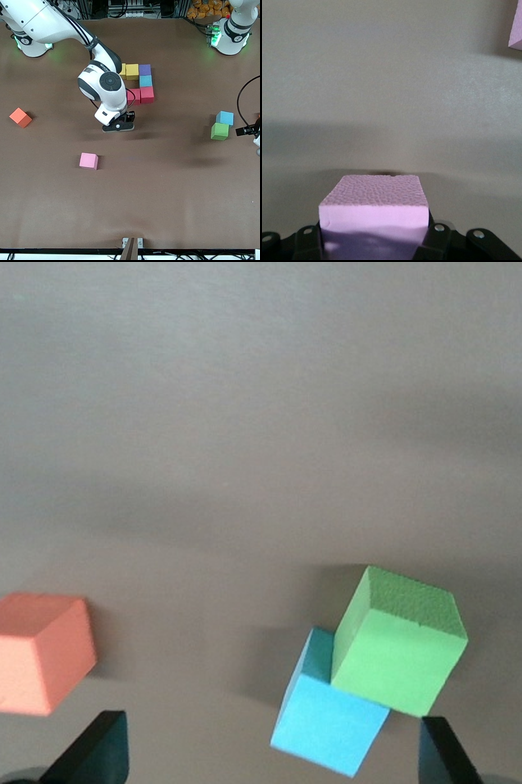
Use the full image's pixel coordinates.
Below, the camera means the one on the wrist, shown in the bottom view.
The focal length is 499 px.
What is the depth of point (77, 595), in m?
0.365
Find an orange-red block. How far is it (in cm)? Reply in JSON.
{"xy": [23, 651], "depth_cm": 31.5}
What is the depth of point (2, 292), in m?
0.292
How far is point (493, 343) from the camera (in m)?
0.274
